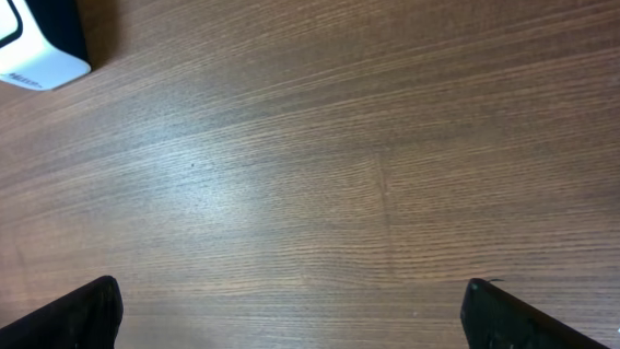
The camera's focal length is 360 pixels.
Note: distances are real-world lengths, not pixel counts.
what is distance between pixel column 36, row 112 and pixel column 31, row 91
Reply in plain English. Pixel column 31, row 91 lies at a distance from pixel column 36, row 112 of about 2.5 centimeters.
what is distance between pixel column 75, row 278 and pixel column 48, row 123
Reply in plain English. Pixel column 48, row 123 lies at a distance from pixel column 75, row 278 of about 17.8 centimeters.
what is distance between pixel column 271, row 328 and pixel column 61, row 108
Reply in plain English. Pixel column 61, row 108 lies at a distance from pixel column 271, row 328 of about 32.3 centimeters.
the depth at pixel column 61, row 108? Reply in plain English. Along the camera's viewing axis, pixel column 61, row 108 is 37.3 centimeters out.
From the camera's point of view, is pixel column 271, row 328 or pixel column 36, row 112 farther away? Reply in plain English. Of pixel column 36, row 112 and pixel column 271, row 328, the more distant from the viewpoint is pixel column 36, row 112.
From the camera's point of view, is pixel column 48, row 123 more than 24 centimeters away? yes
Is the camera more than 10 centimeters away from pixel column 486, row 141? yes
